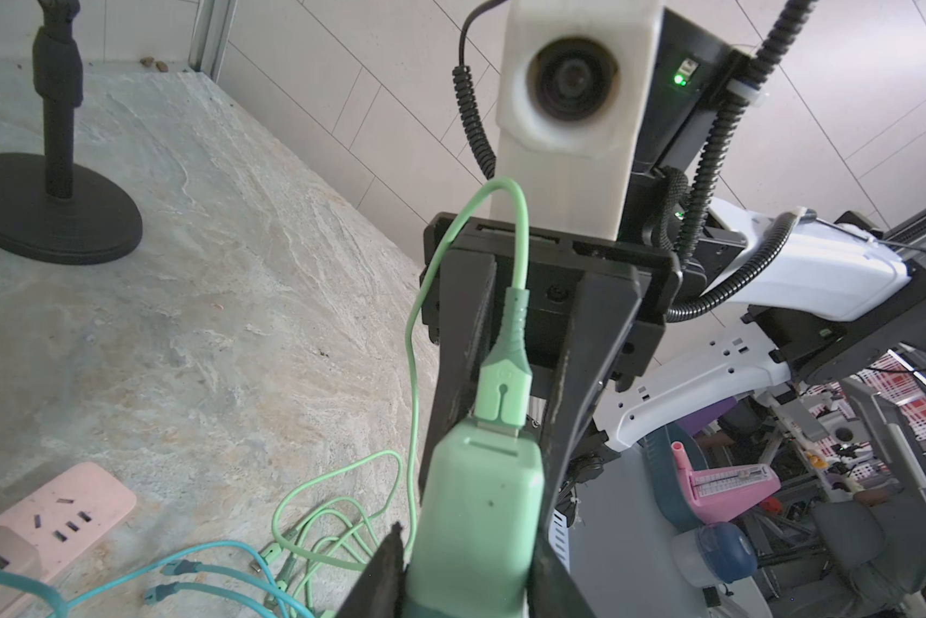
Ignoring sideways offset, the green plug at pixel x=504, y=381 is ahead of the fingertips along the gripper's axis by 0.4 inches.
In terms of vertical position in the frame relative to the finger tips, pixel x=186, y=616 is further down.
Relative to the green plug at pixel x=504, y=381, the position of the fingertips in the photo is lower.
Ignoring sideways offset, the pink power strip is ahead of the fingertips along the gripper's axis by 3.2 inches.
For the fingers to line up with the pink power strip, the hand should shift 10.2 inches left.
